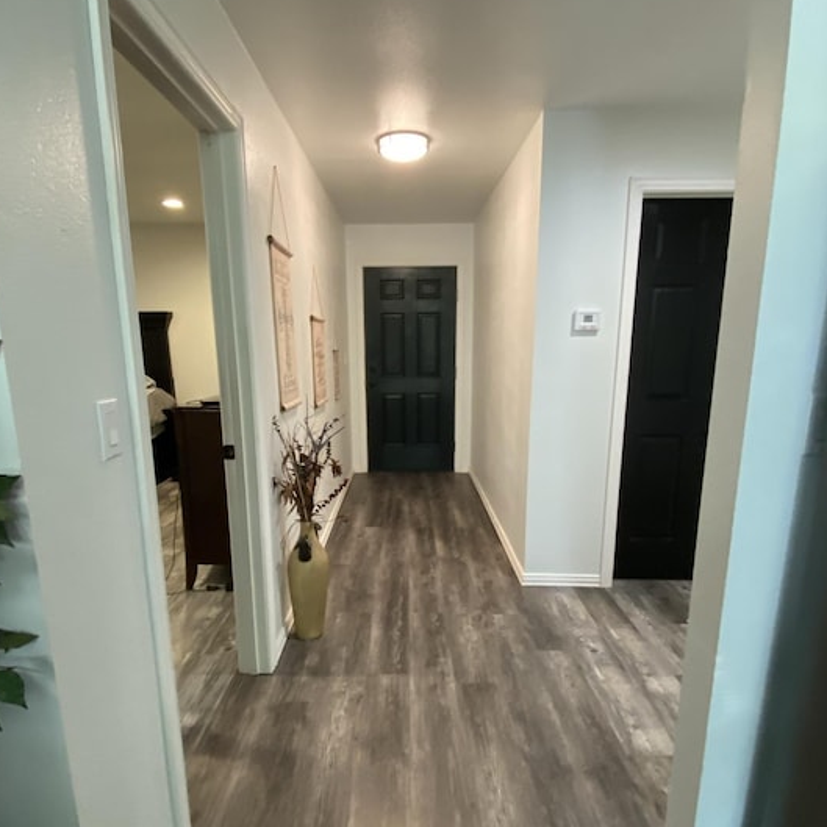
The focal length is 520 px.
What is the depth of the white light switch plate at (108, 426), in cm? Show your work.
Edge pixels: (105, 398), (112, 459)
Actual size ≈ 11.5 cm
Size in pixels = √((112 − 105)² + (459 − 398)²) = 61 px
Distance from the camera = focal length × actual size ÷ size in pixels = 520 × 11.5 ÷ 61 = 98.0 cm
